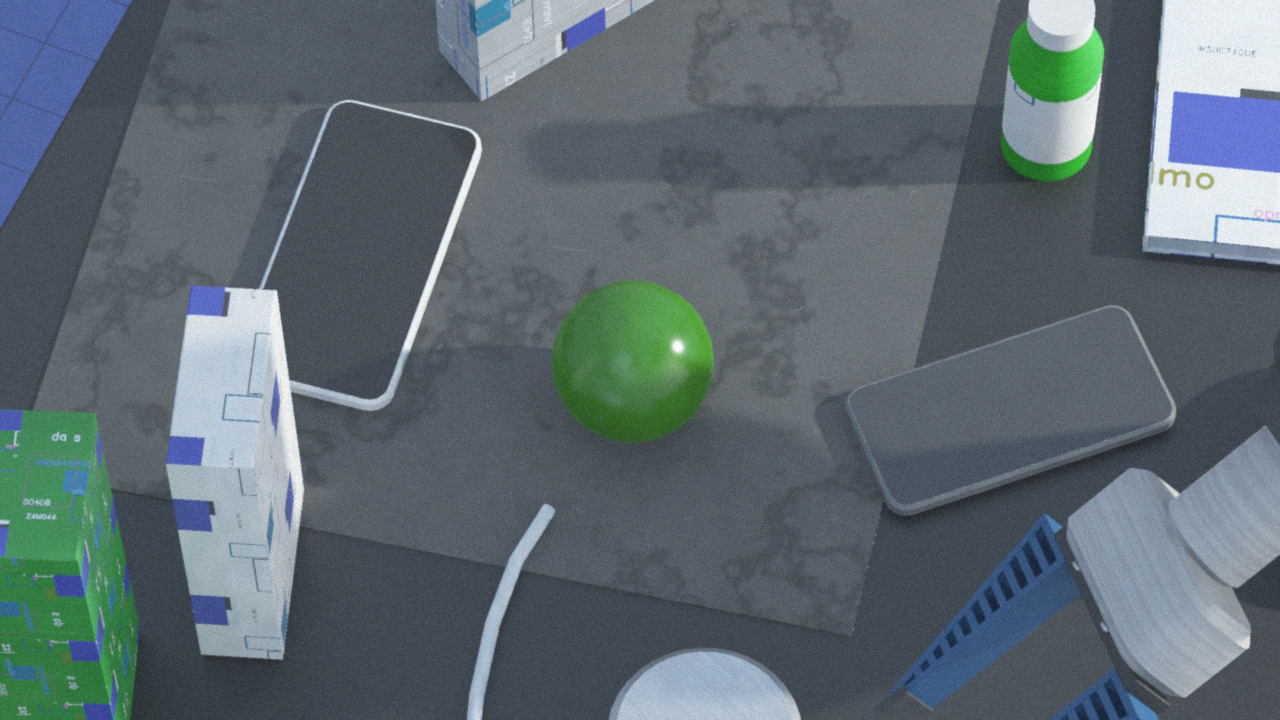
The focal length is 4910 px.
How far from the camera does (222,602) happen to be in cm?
214.4

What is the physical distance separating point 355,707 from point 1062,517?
331 millimetres

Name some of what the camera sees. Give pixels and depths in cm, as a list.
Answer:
- phone (366, 248): 228.8 cm

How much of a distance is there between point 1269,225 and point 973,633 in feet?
1.605

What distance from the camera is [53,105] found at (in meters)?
3.323

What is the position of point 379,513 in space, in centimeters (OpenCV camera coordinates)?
(-11.8, 7.0, 222.6)

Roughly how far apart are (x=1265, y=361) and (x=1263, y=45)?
0.167 m

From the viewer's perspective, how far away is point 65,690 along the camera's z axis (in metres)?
2.097

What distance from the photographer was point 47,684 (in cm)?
209.3

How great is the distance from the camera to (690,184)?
91.10 inches

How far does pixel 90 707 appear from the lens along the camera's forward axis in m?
2.110

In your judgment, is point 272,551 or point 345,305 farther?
point 345,305

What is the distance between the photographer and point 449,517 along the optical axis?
7.297ft

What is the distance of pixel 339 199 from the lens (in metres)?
2.302

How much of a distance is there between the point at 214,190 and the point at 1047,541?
593 millimetres

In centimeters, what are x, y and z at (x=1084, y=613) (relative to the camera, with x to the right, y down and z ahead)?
(19.9, 11.3, 219.8)

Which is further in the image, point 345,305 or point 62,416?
point 345,305
